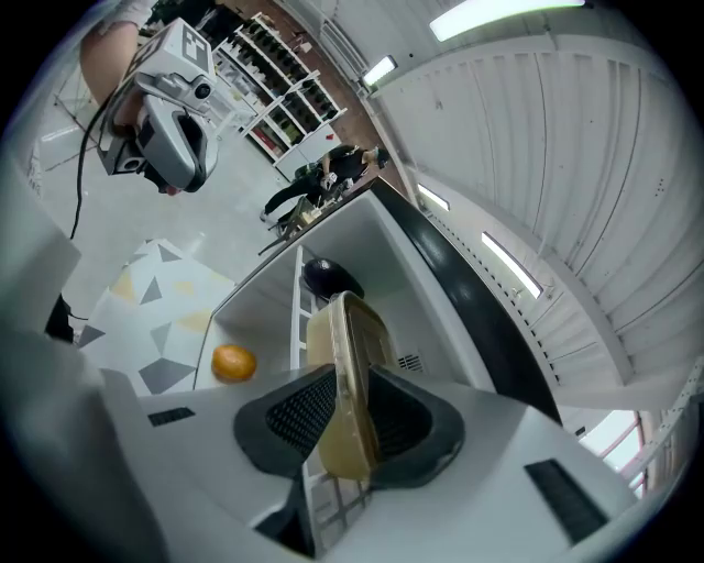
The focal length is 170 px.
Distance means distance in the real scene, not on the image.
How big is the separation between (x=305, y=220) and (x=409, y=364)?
155.5 centimetres

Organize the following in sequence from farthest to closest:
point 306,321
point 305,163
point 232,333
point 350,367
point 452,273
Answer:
point 305,163
point 232,333
point 306,321
point 350,367
point 452,273

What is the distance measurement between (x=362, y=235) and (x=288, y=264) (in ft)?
0.397

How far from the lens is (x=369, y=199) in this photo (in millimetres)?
185

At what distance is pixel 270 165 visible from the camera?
114.56 inches

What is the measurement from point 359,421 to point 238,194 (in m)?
2.560

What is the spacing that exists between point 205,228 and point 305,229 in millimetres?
1650

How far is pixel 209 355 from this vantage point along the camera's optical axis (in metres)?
0.267

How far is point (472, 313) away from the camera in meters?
0.070

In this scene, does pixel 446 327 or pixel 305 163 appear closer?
pixel 446 327

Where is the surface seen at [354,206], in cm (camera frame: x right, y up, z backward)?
(0.3, 9.4, -20.0)

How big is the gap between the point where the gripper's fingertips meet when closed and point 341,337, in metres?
0.017

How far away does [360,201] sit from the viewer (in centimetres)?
19.7

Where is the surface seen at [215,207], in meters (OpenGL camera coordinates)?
(-1.448, 0.771, -1.369)

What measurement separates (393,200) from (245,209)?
2.293 m

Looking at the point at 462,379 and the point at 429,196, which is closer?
the point at 462,379

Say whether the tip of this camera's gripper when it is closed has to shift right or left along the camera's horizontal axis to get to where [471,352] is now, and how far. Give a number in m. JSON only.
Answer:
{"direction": "right", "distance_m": 0.061}

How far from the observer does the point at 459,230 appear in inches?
140.02

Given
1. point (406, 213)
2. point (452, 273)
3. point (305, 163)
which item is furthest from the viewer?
point (305, 163)

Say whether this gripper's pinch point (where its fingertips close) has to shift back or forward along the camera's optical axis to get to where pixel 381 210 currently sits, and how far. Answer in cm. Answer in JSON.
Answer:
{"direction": "forward", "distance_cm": 5.1}

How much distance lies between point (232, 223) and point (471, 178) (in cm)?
339.9

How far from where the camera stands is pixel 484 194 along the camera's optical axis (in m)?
2.000

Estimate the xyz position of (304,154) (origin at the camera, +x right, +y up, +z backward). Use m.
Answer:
(-1.069, 2.778, -3.071)

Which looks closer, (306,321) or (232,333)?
(306,321)

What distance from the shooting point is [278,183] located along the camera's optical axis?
290.3 cm

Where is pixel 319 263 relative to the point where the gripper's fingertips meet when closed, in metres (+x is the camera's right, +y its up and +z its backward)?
(-0.030, 0.072, -0.076)

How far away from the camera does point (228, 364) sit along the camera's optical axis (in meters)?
0.255
